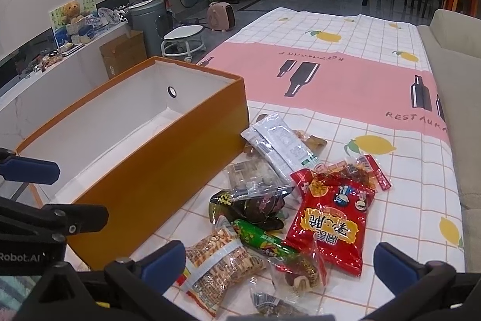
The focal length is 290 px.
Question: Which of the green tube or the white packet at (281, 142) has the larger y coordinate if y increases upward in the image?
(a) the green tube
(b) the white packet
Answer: b

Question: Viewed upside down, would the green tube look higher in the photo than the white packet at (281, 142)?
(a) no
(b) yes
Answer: b

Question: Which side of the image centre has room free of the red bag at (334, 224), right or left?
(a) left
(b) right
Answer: a

